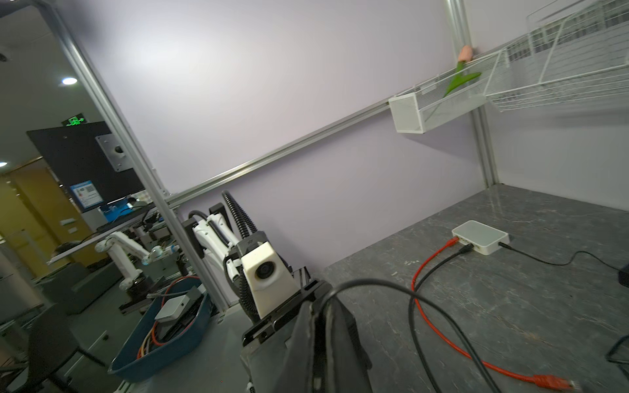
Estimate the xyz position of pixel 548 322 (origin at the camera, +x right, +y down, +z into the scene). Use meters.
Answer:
(0.366, 0.199, 0.350)

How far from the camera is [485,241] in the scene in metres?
0.523

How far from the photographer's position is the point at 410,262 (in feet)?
1.945

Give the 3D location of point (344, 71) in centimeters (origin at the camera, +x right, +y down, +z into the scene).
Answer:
(8.2, -33.4, 67.0)

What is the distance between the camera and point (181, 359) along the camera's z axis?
0.619 m

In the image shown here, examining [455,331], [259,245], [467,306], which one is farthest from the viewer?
[467,306]

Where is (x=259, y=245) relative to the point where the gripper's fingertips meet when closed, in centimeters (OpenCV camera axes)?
(-5.7, 0.3, 12.8)

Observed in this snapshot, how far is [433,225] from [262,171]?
1.842ft

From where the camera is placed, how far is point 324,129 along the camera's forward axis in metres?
0.674

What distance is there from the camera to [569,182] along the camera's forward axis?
56.9cm

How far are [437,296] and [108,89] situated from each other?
0.960 metres

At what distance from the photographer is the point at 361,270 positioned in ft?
2.125

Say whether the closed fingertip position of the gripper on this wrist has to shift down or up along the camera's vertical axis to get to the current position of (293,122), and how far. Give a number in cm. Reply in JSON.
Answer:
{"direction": "up", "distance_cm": 24.0}

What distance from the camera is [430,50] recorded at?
69.3 centimetres

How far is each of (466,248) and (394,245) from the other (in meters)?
0.196

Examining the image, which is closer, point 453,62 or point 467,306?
point 467,306

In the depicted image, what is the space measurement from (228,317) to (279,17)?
0.861 m

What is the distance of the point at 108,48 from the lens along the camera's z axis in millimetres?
584

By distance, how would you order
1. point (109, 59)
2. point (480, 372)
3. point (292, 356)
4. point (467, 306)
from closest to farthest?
point (292, 356)
point (480, 372)
point (467, 306)
point (109, 59)

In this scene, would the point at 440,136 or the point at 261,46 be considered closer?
the point at 261,46

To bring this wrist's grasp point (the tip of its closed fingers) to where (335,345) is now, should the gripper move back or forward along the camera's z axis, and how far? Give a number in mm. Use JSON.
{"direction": "back", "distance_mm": 26}

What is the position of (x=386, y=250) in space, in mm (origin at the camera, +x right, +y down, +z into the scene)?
(213, 179, 682)

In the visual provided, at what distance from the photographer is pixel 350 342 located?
70 mm

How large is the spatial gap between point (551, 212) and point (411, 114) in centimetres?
40.9

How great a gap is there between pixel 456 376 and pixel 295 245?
20.39 inches

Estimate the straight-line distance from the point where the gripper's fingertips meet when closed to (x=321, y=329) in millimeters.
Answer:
8
